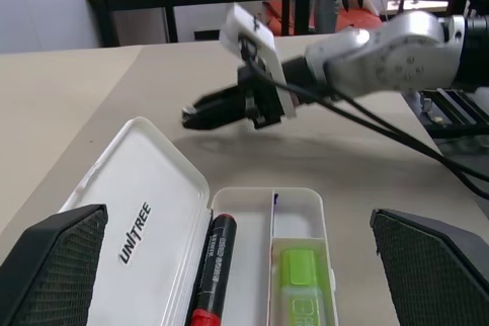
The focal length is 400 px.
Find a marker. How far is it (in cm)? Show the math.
Pixel: (210, 297)
Edges: (198, 292), (224, 297)
Size in the image = sqrt((224 - 198)^2 + (297 - 292)^2) = 26 px
Physical size ≈ 1.6 cm
Distance = focal length * physical size / size in the image = 400 * 1.6 / 26 = 24.6 cm
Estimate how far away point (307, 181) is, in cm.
33.6
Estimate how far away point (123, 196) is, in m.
0.247
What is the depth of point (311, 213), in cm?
30.3
